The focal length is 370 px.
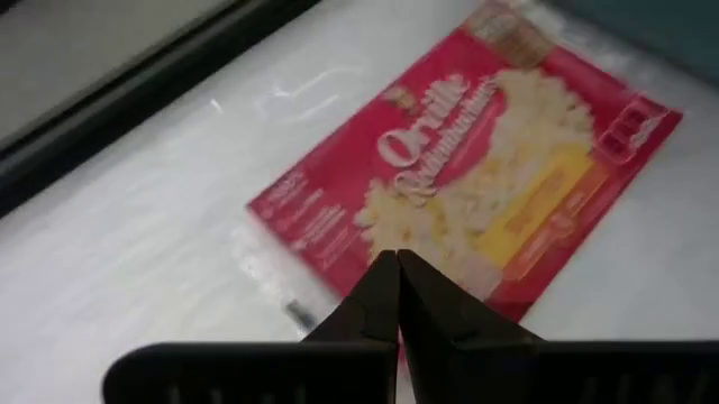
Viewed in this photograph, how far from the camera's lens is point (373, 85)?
0.168m

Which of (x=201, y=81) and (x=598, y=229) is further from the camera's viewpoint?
(x=201, y=81)

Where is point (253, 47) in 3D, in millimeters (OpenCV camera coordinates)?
(-55, -80, 184)

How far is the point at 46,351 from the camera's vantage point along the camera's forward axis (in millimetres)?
134

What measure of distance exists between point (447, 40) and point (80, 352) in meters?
0.201

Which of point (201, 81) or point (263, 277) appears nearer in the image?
point (263, 277)

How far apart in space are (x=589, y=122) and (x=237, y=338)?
0.537 ft

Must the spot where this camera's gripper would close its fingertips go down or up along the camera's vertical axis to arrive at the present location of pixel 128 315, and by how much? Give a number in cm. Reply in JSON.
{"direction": "down", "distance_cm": 2.3}

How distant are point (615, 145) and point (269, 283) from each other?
14.8 centimetres

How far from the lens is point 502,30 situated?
173mm

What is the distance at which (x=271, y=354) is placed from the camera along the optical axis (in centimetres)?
3.5

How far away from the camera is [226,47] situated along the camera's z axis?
183mm

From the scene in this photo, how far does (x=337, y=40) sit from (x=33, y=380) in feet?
0.615

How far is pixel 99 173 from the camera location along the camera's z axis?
16.3 cm

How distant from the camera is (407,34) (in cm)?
17.8

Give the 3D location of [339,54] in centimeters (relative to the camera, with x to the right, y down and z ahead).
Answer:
(-1.1, -7.4, 17.7)

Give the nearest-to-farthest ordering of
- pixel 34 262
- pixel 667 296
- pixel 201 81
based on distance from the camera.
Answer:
pixel 667 296, pixel 34 262, pixel 201 81

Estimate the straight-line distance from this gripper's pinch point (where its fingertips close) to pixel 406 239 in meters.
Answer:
0.027

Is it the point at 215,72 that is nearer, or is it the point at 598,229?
the point at 598,229

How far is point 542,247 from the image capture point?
5.22 inches

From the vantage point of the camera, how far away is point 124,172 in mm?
162

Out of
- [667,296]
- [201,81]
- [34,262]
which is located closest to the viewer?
[667,296]

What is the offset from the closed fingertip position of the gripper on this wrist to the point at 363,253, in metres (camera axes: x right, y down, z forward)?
(-0.010, -0.001, 0.026)

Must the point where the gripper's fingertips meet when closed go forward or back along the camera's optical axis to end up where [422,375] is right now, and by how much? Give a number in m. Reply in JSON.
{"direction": "back", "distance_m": 0.034}

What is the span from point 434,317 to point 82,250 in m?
0.153

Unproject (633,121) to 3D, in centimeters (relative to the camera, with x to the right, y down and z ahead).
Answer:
(11.2, -3.5, 14.9)

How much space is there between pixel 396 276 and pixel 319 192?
0.067 m
